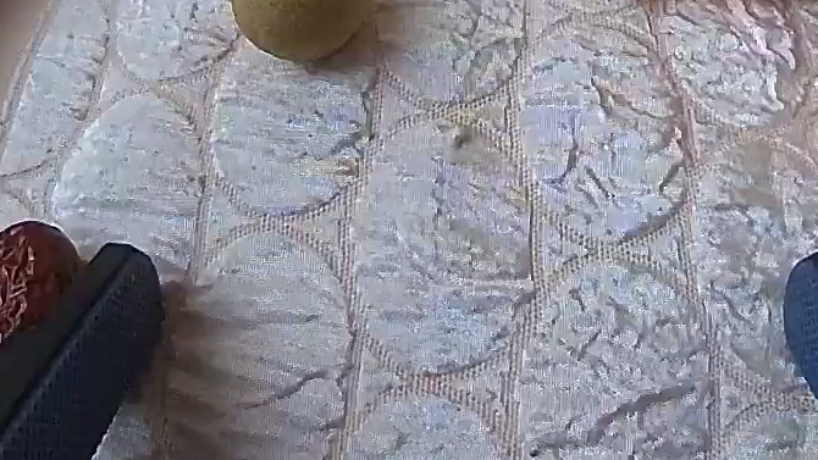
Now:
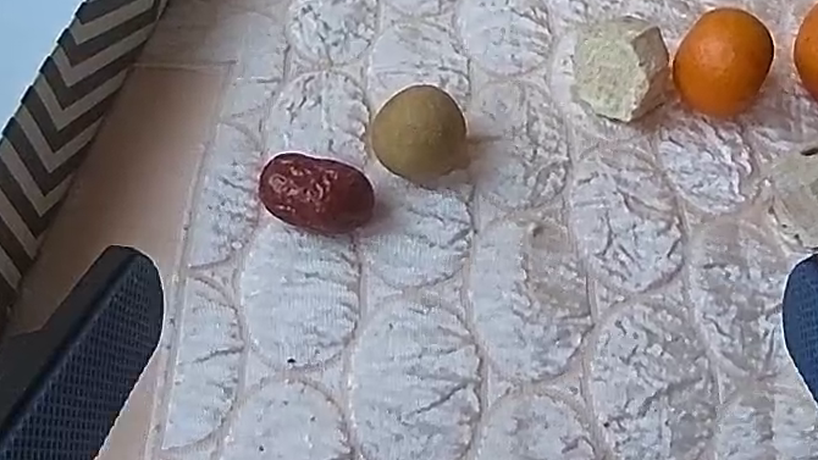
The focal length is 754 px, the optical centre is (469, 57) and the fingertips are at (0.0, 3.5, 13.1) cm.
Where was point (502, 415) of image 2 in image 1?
[376, 423]
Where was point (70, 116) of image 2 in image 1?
out of view
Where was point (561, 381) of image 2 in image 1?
[472, 377]
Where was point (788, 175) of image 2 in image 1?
out of view
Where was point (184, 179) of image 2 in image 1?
[14, 61]
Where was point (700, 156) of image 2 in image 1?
[720, 40]
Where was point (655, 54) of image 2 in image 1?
out of view
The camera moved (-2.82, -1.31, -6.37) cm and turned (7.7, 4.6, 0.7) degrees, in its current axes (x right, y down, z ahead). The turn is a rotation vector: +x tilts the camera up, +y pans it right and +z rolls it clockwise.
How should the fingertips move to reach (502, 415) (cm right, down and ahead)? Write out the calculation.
Same point in image 1: (376, 423)
Lens distortion: large, but it has little effect on this depth
Without the rotation = (376, 423) rotated by (-7.7, -4.6, -0.7) degrees = (309, 566)
Parallax in x = 309 − 502 = -193 px
Pixels from centre = 309 − 469 = -160 px
Depth = (focal length × move right − pixels from centre × move ahead) ÷ parallax = (754 × (-2.82) − (-160) × (-6.37)) ÷ (-193) = (-2126.28 − 1019.2) ÷ (-193) = -3145.48 ÷ (-193) = 16.3 cm
Right of the camera ≈ 0.8 cm
Down from the camera ≈ 8.4 cm
From the fingertips = (right, down, depth) − fingertips = (0.8, 8.4, 16.3) − (0.0, 3.5, 13.1) = (0.8, 4.9, 3.2) cm
Would the fingertips close on that exact spot? no
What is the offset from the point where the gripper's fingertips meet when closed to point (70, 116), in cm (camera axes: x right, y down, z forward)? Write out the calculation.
Same point in image 1: out of view, so can't triangulate
Estimated depth ≈ 18.1 cm
Right of the camera ≈ -10.7 cm
Down from the camera ≈ 1.6 cm
From the fingertips = (right, down, depth) − fingertips = (-10.7, 1.6, 18.1) − (0.0, 3.5, 13.1) = (-10.7, -1.9, 5.0) cm
Would the fingertips close on that exact spot? no
